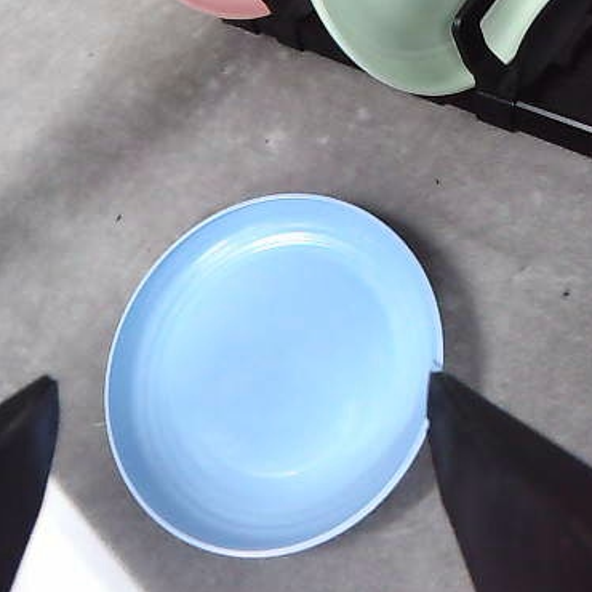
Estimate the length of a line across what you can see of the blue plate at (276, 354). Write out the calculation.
Physical span ≈ 19.3 cm
Edges: (231, 554), (313, 195)
Span in pixels = sqrt((313 - 231)^2 + (554 - 195)^2) = 368 px
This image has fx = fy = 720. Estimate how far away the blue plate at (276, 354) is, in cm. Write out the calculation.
Distance = focal length * physical span / span in pixels = 720 * 19.3 / 368 = 37.8 cm
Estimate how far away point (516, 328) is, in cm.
36.3
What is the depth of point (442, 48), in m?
0.409
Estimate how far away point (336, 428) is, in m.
0.371
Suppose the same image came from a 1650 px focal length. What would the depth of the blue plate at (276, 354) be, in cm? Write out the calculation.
Distance = focal length * physical span / span in pixels = 1650 * 19.3 / 368 = 86.5 cm
